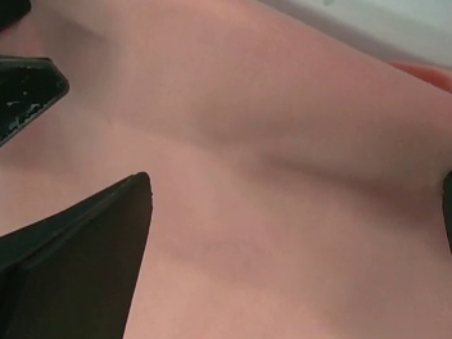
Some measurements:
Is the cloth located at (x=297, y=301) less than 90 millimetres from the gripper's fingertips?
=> Yes
